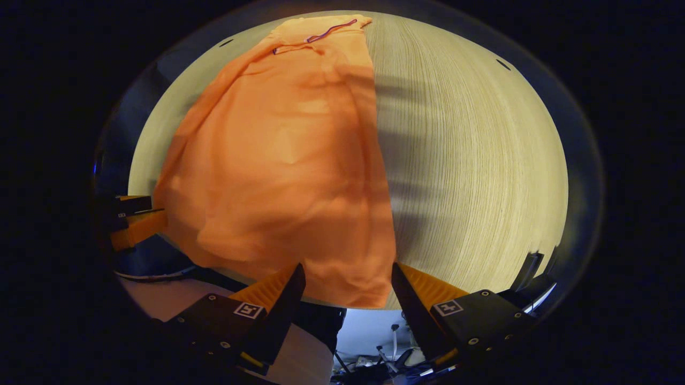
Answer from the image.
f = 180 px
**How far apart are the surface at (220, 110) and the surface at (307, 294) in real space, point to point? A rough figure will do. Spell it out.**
twenty-five centimetres

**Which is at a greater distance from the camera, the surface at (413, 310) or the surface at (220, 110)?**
the surface at (220, 110)

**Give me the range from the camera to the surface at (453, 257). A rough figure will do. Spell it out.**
twelve centimetres

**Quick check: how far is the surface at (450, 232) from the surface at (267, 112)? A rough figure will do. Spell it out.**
twenty-one centimetres

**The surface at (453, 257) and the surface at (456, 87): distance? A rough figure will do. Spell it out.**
twenty-one centimetres

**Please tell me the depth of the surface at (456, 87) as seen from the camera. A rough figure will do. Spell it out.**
thirteen centimetres

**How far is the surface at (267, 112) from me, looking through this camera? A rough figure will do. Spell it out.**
fourteen centimetres

